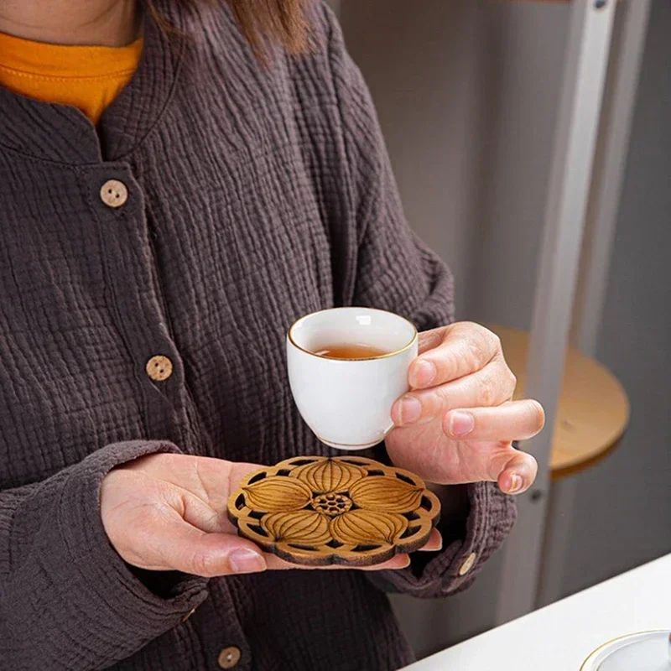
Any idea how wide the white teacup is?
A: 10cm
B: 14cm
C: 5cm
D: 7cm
D
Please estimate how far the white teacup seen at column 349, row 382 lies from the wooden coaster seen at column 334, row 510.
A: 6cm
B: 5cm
A
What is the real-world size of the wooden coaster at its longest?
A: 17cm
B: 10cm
B
